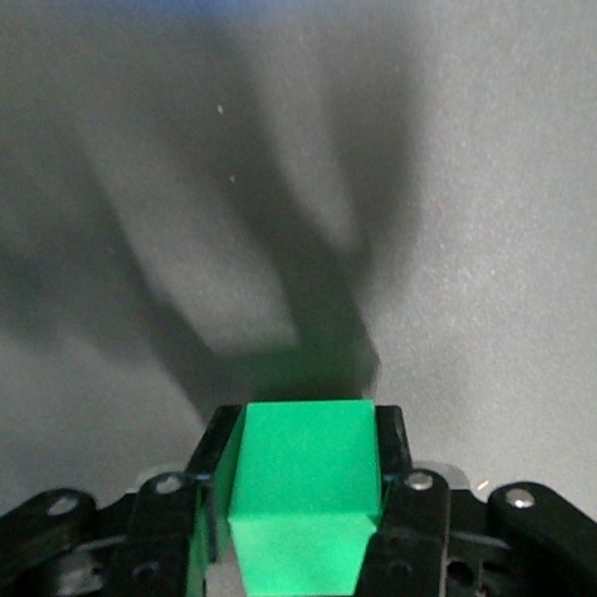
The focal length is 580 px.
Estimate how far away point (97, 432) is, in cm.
16.4
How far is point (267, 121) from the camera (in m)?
0.123
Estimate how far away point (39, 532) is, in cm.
10.2
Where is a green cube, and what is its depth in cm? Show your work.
Location: (306, 493)
Edges: (231, 500), (379, 496)
Size in pixels = sqrt((379 - 231)^2 + (500 - 496)^2) = 148 px
True size ≈ 3.2 cm
Distance = focal length * true size / size in pixels = 580 * 3.2 / 148 = 12.5 cm
